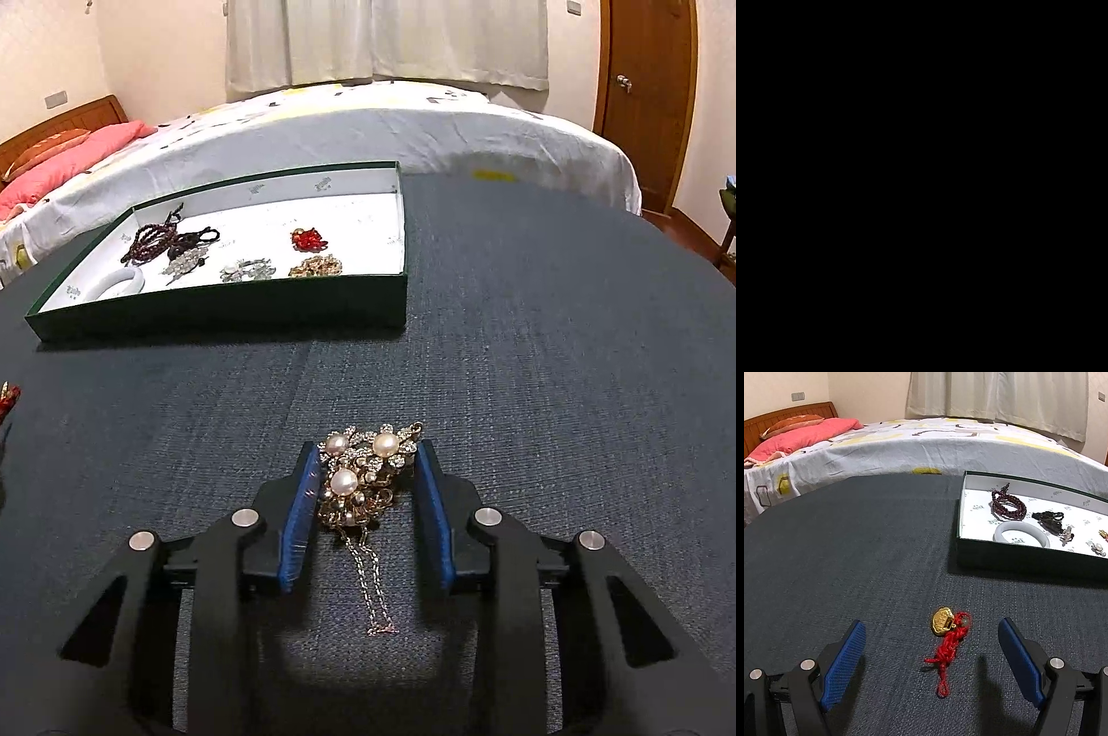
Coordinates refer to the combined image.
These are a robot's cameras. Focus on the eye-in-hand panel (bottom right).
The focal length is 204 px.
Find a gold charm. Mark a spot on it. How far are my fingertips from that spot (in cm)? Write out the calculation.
Where the fingertips would meet: at (931, 622), depth ≈ 13.1 cm
Gold charm: at (942, 622), depth ≈ 14.8 cm
Ahead = object depth - fingertip depth = 14.8 - 13.1 = 1.7 cm
Right of the fingertips ≈ 0.7 cm
Down from the fingertips ≈ 0.5 cm
Straight-line distance = √(ahead² + right² + down²) = √(1.7² + 0.7² + 0.5²) = 1.9 cm
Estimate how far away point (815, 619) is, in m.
0.16
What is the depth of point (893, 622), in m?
0.16
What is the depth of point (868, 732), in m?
0.10
